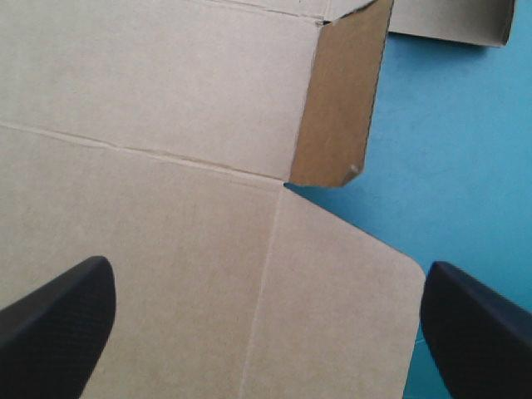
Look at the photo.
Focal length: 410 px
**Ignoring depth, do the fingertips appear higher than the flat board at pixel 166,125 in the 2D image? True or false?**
false

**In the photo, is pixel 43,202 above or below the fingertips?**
above

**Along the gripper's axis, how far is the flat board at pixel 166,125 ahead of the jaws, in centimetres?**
15.3 cm

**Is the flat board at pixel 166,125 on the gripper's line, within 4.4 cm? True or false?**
false

